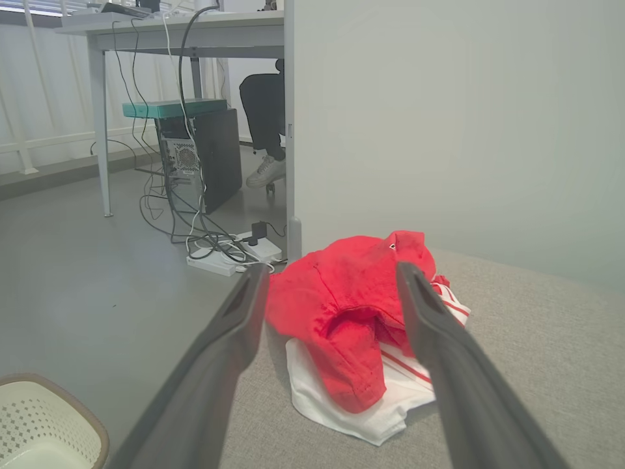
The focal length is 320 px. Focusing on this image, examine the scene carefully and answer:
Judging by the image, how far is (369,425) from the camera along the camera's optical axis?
0.224 m

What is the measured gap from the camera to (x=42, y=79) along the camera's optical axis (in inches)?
73.36

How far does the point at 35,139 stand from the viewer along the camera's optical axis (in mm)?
1917

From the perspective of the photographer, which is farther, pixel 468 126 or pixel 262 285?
pixel 468 126

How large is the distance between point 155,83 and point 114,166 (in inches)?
26.90

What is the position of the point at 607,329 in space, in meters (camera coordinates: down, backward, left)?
(0.108, -0.323, -0.334)

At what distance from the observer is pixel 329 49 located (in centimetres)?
75.1

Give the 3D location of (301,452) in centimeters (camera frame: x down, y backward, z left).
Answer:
(16.1, -22.8, 0.9)

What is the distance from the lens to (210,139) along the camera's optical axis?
1554 mm

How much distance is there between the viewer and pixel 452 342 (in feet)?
0.227

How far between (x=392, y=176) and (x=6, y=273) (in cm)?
142.1

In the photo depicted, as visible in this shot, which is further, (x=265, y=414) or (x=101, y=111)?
(x=101, y=111)

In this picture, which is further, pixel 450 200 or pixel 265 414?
pixel 450 200

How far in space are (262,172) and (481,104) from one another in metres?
1.281

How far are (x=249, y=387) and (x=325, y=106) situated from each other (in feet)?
2.291

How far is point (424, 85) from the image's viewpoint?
2.251 feet

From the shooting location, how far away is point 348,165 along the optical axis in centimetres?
83.3

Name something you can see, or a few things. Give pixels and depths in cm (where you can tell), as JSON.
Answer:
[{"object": "garment", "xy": [344, 306], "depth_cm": 24.9}, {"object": "basket", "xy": [6, 423]}]
